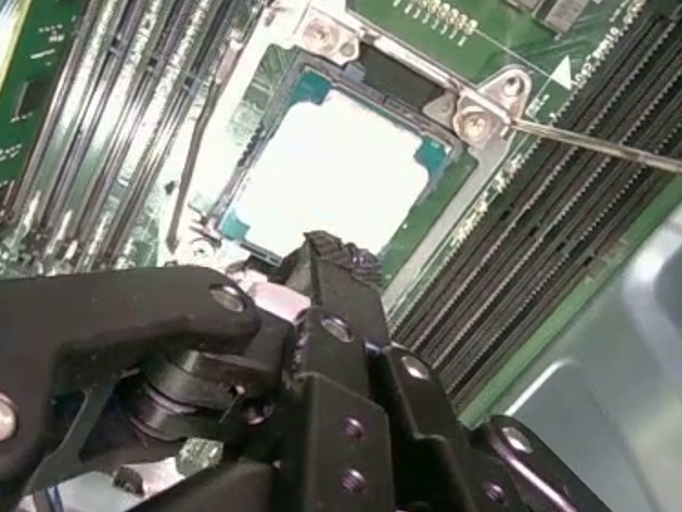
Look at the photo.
please estimate depth for the spot at pixel (478, 123)
A. 0.290m
B. 0.199m
C. 0.422m

B

The spot at pixel (114, 181) is how far from the camera?
A. 0.102m
B. 0.203m

B

Is distance camera to the spot at pixel (401, 17) smaller than 0.1m?
A. Yes
B. No

B

Checking: how far is the spot at pixel (681, 410) from my camera right now?
A. 0.109m
B. 0.185m

B

Would you say the spot at pixel (414, 501) sits under 0.05m away from the camera?
A. No
B. Yes

A

How far off is the spot at pixel (355, 46) from whoever took this picture?
A. 0.646m
B. 0.188m
C. 0.348m
D. 0.101m

B

From where this photo was taken, how far away is the spot at pixel (362, 205)?
A. 0.204m
B. 0.297m
C. 0.141m

A

